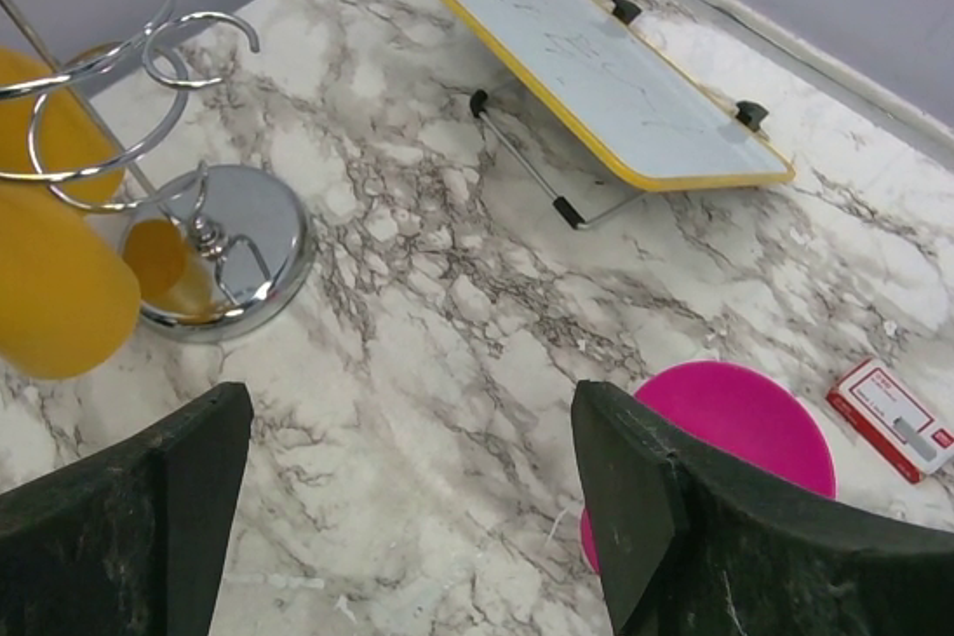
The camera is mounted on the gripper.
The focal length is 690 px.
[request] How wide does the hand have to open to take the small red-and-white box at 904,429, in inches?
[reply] 1.6 inches
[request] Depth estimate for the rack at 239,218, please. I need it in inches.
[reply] 20.0 inches
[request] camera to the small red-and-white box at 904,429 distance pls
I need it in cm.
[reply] 40.8 centimeters
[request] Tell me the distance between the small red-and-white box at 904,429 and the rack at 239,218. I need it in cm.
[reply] 46.1 centimeters
